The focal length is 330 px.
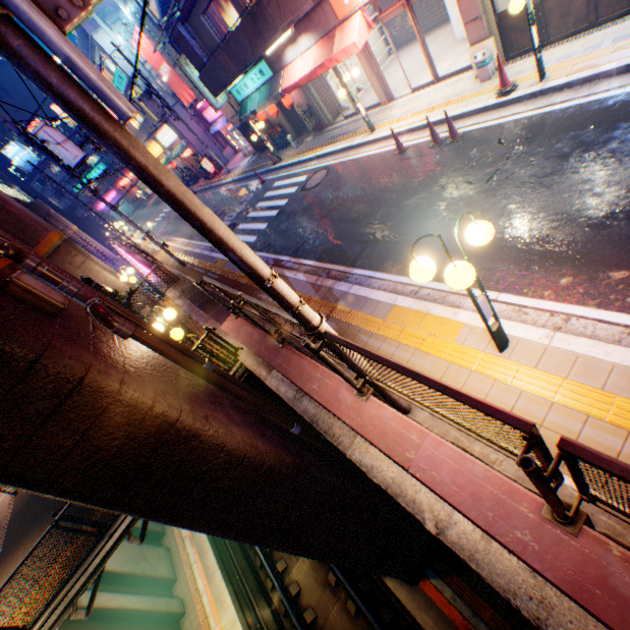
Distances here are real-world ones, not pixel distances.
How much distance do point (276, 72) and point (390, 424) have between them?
17037 millimetres

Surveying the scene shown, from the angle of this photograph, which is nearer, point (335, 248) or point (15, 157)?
point (335, 248)

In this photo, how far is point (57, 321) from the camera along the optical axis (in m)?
3.87

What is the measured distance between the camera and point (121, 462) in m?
3.77

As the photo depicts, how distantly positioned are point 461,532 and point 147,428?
12.2 ft

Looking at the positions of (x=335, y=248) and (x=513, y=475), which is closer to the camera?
(x=513, y=475)

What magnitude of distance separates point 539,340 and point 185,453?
16.1 ft

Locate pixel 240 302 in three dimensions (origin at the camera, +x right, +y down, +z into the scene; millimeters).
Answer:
(-1280, -208, 5632)

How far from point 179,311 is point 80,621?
10.2 m

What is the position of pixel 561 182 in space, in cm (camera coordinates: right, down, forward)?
(453, -243, 596)

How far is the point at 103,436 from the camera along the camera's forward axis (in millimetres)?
3600

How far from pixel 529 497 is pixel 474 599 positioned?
24.8 ft

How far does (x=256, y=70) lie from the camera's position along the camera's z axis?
51.4ft

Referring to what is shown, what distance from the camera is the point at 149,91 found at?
71.7 feet

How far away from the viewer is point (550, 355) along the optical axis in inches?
165

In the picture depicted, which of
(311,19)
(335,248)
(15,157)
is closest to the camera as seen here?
(335,248)

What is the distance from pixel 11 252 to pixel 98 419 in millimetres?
2706

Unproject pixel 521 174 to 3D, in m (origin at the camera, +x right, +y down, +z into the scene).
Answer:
(4.27, -2.90, 6.70)

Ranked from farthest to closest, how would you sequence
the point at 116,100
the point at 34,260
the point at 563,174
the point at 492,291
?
the point at 563,174 > the point at 492,291 > the point at 34,260 > the point at 116,100

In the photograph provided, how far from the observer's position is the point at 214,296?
7.58 meters

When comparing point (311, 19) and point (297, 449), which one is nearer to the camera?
point (297, 449)

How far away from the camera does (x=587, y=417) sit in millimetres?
3585

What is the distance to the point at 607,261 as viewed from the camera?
4.65m
